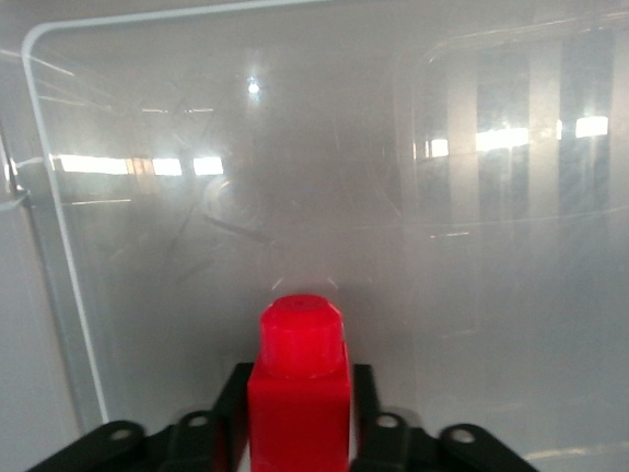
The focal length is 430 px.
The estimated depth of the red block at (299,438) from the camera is 0.126m.
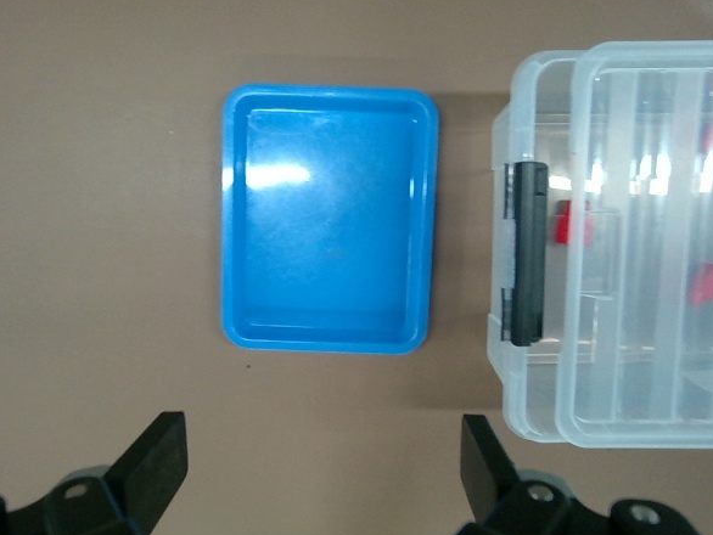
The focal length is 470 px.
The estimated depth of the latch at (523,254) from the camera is 0.451m.
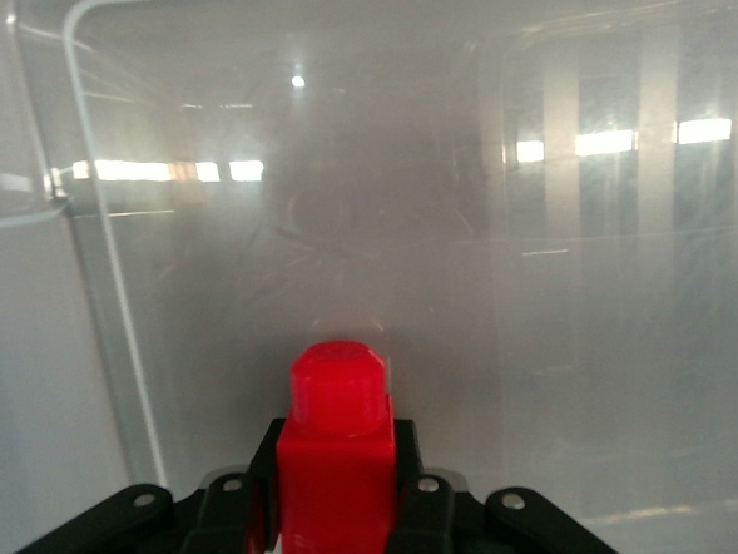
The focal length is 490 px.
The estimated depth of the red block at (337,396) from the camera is 0.126m.
